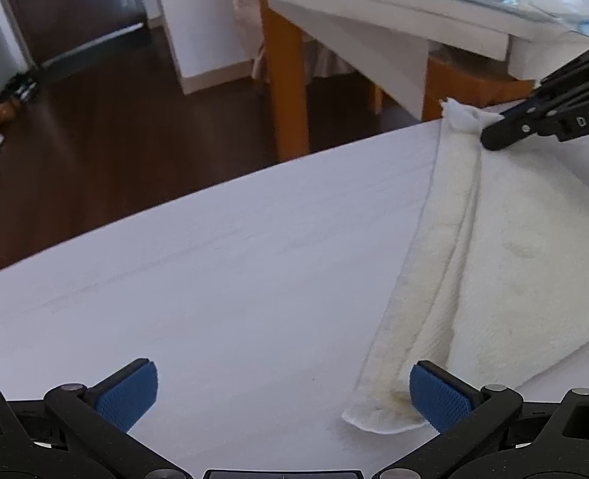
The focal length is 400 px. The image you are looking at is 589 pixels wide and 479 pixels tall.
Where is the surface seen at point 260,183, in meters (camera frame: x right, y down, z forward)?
(-0.023, -0.038, 0.269)

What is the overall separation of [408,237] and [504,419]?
6.10 inches

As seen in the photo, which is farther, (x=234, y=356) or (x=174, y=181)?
(x=174, y=181)

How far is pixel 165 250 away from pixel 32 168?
176.5cm

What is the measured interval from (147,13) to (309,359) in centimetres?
310.3

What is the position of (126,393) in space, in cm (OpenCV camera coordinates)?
(-5.3, 4.8, 11.0)

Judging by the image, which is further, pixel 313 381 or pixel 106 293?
pixel 106 293

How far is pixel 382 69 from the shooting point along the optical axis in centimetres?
44.8

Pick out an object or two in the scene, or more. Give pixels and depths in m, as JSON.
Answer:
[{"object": "cream towel", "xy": [510, 276], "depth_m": 0.199}, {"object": "white table", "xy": [185, 289], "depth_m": 0.216}]

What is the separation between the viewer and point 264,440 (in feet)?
0.52

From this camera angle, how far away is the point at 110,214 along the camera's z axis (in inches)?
49.24

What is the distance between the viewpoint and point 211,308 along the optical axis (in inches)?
8.09

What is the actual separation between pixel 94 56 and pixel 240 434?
3082 millimetres

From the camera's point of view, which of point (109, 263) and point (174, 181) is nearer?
point (109, 263)

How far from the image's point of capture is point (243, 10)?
1.30 m

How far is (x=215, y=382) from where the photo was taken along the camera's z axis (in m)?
0.18

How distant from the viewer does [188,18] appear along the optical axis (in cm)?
149.2

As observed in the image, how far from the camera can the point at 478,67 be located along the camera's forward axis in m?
0.32
